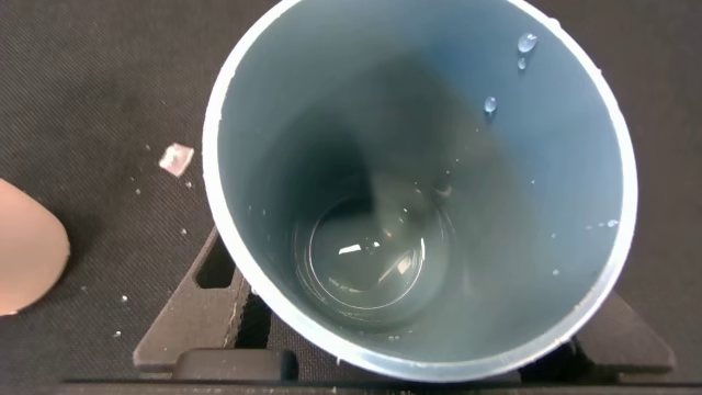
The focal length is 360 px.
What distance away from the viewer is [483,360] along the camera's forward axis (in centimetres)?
5.0

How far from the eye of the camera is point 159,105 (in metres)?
0.207

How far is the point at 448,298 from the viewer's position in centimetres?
11.6

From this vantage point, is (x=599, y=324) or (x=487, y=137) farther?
(x=487, y=137)

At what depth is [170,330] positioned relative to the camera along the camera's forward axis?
0.072 metres

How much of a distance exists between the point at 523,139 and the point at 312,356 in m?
0.114

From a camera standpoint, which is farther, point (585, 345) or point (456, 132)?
point (456, 132)

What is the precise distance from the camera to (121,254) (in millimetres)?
178

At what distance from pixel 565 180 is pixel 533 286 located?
0.078ft

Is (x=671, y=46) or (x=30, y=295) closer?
(x=30, y=295)

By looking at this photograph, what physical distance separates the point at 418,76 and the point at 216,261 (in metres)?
0.072

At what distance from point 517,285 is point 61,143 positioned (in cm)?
24.3

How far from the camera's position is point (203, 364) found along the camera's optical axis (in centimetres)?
6.4

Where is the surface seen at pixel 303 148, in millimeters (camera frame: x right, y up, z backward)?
(-13, 15, -109)

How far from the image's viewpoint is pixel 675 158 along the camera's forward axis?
181mm

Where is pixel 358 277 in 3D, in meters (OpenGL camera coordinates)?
(0.006, -0.033, -0.143)

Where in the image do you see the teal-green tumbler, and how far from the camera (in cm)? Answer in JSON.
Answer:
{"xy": [422, 180], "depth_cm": 13.4}

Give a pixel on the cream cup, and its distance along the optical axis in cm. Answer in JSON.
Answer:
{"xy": [26, 263], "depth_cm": 15.2}

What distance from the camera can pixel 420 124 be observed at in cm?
11.3
